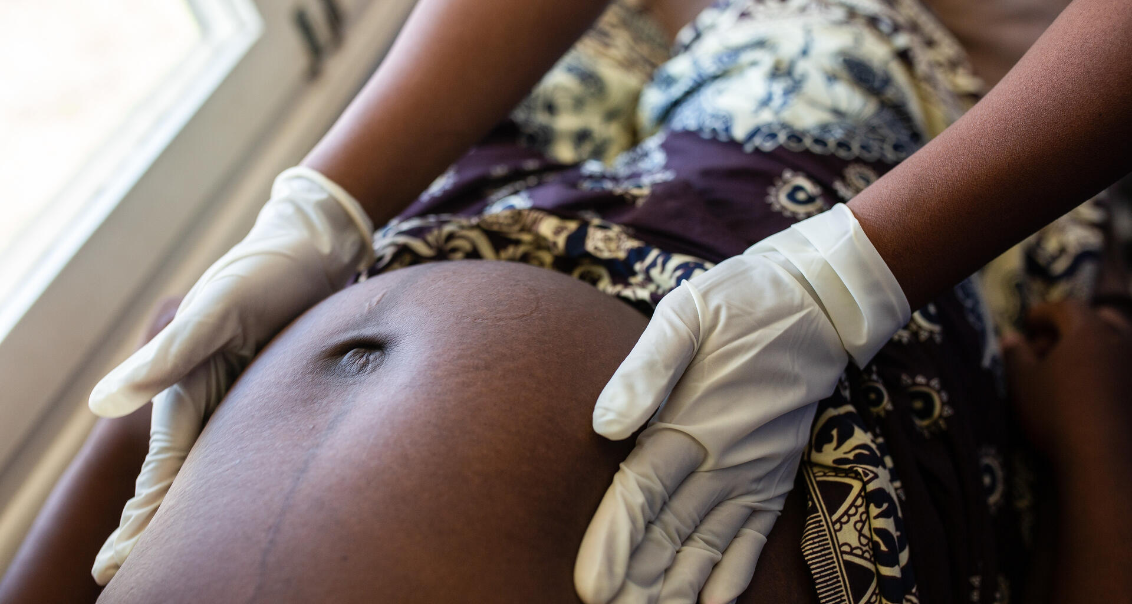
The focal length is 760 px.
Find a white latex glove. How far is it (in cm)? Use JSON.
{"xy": [230, 331], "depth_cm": 32.2}
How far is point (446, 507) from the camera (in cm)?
24.0
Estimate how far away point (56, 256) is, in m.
0.42
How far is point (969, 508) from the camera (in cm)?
33.4
